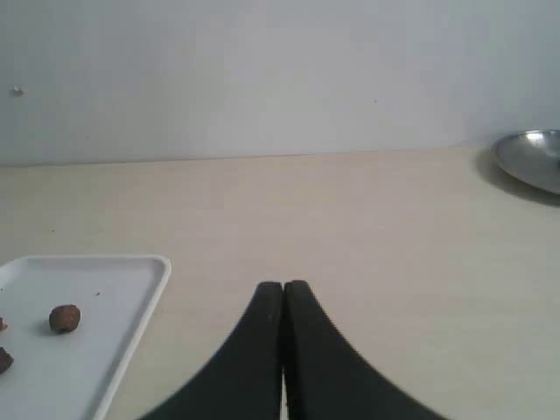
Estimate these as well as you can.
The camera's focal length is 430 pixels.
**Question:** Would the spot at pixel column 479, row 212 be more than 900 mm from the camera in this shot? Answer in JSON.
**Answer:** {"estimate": false}

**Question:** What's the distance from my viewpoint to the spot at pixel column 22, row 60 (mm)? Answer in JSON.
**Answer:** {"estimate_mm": 647}

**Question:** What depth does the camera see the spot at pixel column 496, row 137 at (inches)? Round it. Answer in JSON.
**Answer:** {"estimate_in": 26}

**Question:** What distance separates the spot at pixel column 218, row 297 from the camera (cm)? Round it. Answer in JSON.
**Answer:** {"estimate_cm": 42}

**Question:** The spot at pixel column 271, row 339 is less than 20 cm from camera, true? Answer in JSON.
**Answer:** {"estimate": true}

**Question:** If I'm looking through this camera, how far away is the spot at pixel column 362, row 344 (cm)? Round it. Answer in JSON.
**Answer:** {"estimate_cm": 36}

